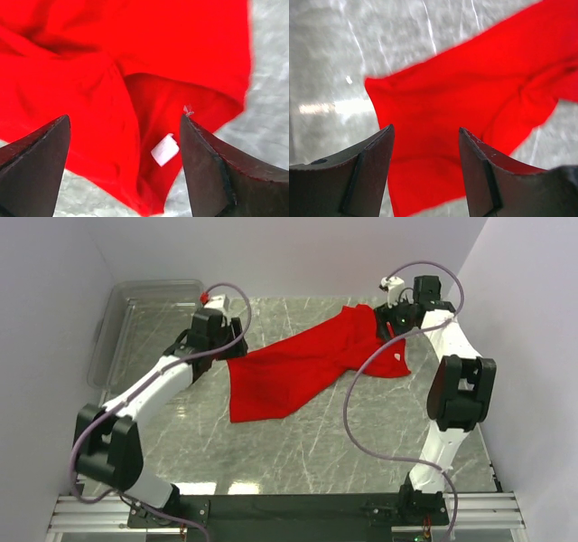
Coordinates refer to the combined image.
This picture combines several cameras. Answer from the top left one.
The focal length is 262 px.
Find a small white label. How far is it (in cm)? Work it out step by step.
Position in the image: (165, 149)
Endpoints: (155, 160), (175, 140)
Size in the image = sqrt((175 - 155)**2 + (160 - 140)**2) = 28 px
True size ~ 2.9 cm
Depth = focal length * true size / size in the image = 262 * 2.9 / 28 = 27.1 cm
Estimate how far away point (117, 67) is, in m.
0.24
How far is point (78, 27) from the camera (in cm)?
23.6
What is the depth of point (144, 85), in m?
0.25
